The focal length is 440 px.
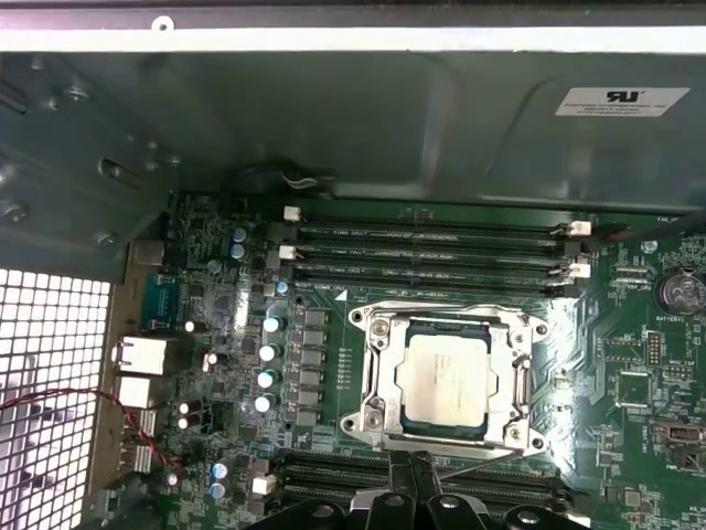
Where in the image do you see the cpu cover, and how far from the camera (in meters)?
[446, 327], 0.223 meters

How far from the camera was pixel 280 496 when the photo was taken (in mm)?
217

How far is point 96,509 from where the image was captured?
20.7 centimetres

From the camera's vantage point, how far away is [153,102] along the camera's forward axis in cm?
14.8

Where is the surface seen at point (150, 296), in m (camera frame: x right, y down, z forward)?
(-0.110, 0.015, 0.236)

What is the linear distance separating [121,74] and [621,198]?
216mm

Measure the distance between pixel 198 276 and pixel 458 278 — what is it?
0.466 ft

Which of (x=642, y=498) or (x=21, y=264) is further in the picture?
(x=642, y=498)

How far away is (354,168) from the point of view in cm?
20.2

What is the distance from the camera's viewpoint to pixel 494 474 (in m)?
0.214

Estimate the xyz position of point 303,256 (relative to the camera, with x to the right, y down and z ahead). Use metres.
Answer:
(-0.026, -0.007, 0.234)

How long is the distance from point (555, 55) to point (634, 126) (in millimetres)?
69

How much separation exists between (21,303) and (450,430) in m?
0.192

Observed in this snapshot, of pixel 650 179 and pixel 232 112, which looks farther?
pixel 650 179

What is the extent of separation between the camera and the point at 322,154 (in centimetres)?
18.8

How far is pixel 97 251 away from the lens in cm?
18.2

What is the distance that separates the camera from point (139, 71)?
130mm

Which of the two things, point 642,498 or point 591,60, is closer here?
point 591,60

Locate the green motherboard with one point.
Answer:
[640,388]
